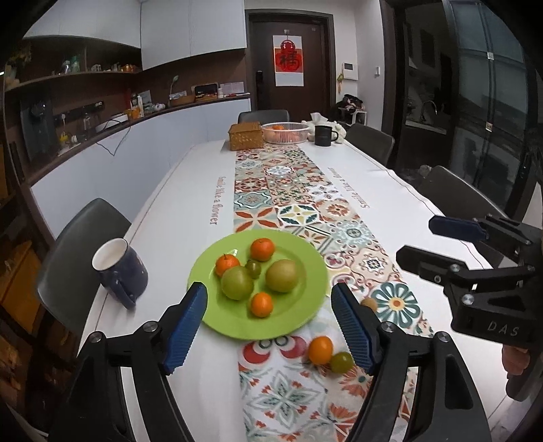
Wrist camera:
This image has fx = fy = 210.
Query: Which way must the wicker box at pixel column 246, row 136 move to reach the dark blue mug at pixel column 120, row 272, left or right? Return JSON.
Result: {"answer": "left"}
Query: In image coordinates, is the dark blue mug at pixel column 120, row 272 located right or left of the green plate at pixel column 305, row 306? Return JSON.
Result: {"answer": "left"}
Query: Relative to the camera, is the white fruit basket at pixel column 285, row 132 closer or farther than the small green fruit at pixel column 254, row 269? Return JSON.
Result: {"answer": "farther"}
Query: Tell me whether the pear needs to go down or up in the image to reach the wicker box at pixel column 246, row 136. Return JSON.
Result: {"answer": "up"}
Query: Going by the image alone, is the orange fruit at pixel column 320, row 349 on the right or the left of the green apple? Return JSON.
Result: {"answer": "right"}
